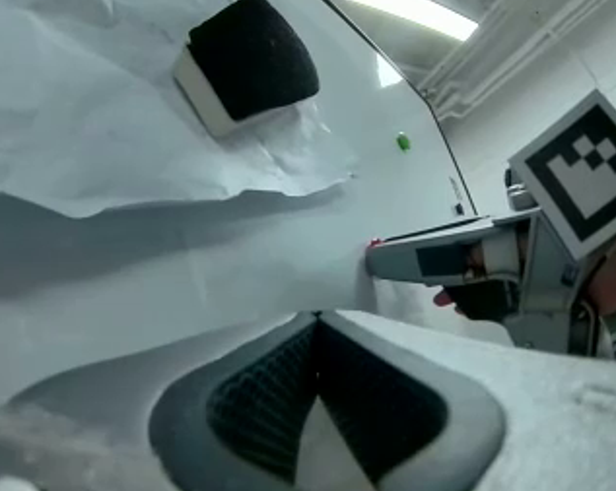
Operator: What's the depth of point (350, 284) in this frame? No need to be exact.
Robot: 21 cm
Operator: Determine whether point (88, 2) or point (479, 367) is closer to the camera.
Robot: point (479, 367)
Operator: I'd like to know the distance between point (479, 367) and point (78, 325). No need to be exact.
Robot: 12 cm
Operator: whats closer to the camera point (403, 45) or point (45, 299)
Robot: point (45, 299)
Operator: Order point (560, 80) and point (78, 325) by distance to the camera: which is closest?
Robot: point (78, 325)
